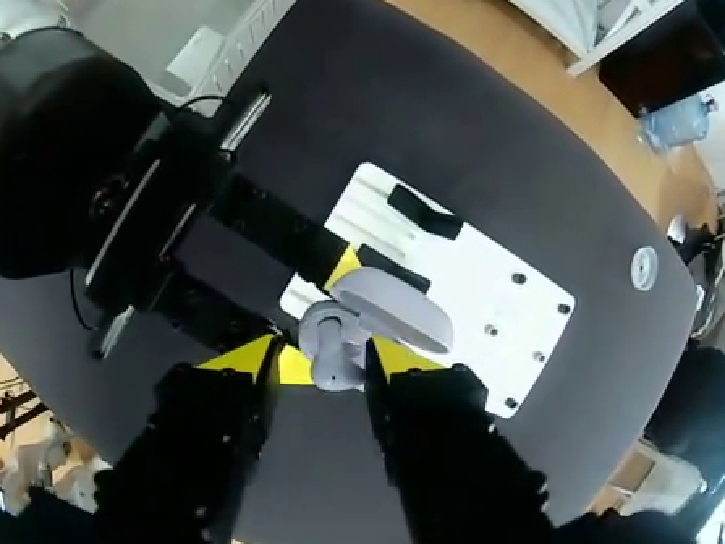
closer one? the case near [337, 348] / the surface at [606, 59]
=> The case near [337, 348].
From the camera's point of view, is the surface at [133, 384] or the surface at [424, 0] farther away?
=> The surface at [424, 0].
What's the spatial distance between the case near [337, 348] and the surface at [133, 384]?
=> 314 mm.
